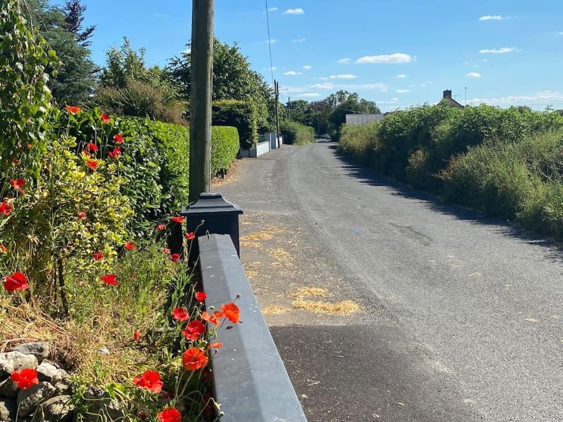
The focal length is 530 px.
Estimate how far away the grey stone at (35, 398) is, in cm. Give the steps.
Endpoints: (19, 415), (54, 386)
Physical size ≈ 19.8 cm
Size in pixels = √((54 - 19)² + (415 - 386)²) = 45 px
Depth = focal length × physical size / size in pixels = 530 × 19.8 / 45 = 233.2 cm
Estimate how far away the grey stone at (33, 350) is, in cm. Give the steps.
Endpoints: (18, 345), (47, 357)
Physical size ≈ 14.7 cm
Size in pixels = √((47 - 18)² + (357 - 345)²) = 31 px
Depth = focal length × physical size / size in pixels = 530 × 14.7 / 31 = 251.3 cm
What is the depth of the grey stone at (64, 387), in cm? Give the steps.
Endpoints: (54, 386), (72, 386)
Physical size ≈ 8.1 cm
Size in pixels = 72 - 54 = 18 px
Depth = focal length × physical size / size in pixels = 530 × 8.1 / 18 = 238.5 cm
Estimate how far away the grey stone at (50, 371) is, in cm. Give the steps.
Endpoints: (35, 368), (68, 374)
Physical size ≈ 15.2 cm
Size in pixels = √((68 - 35)² + (374 - 368)²) = 34 px
Depth = focal length × physical size / size in pixels = 530 × 15.2 / 34 = 236.9 cm
